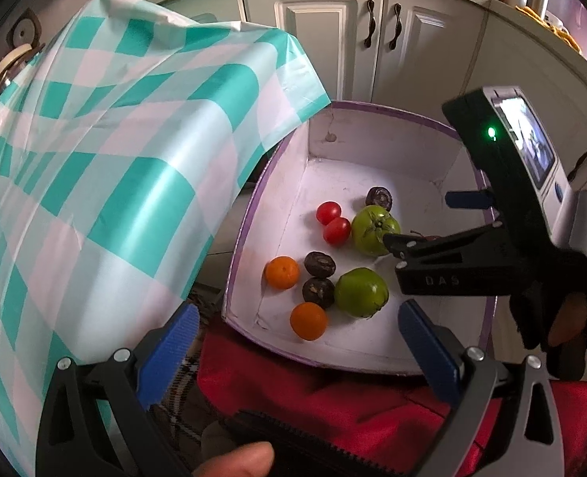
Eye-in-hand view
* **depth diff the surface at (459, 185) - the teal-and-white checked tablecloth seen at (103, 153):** 6.7 inches
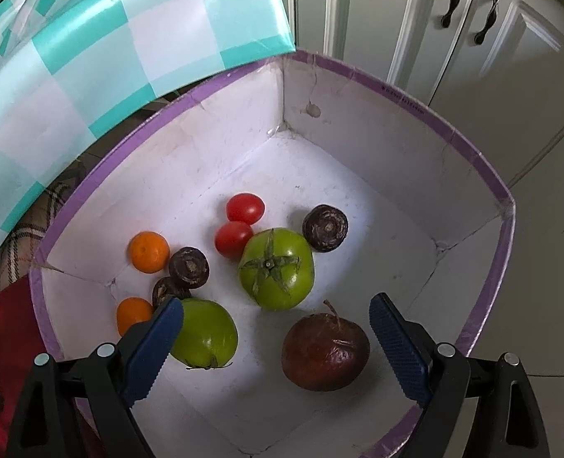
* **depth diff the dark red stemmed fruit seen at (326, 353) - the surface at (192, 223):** -3.6 inches
